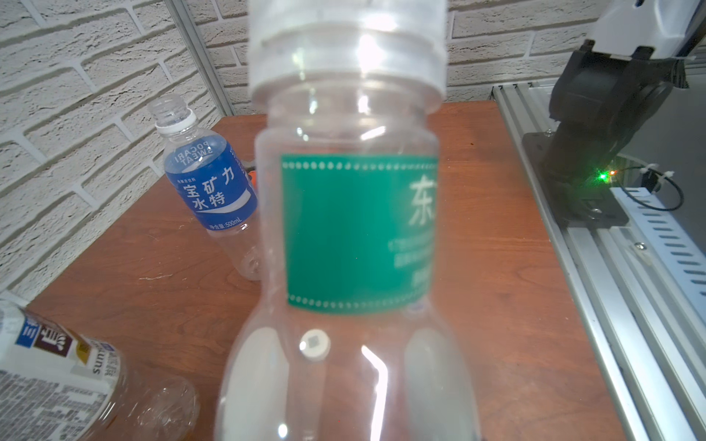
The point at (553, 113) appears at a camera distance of 304mm.
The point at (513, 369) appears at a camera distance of 224mm.
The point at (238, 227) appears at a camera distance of 259mm.
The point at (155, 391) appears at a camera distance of 260mm.
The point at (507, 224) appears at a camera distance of 325mm.
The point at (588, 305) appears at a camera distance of 248mm.
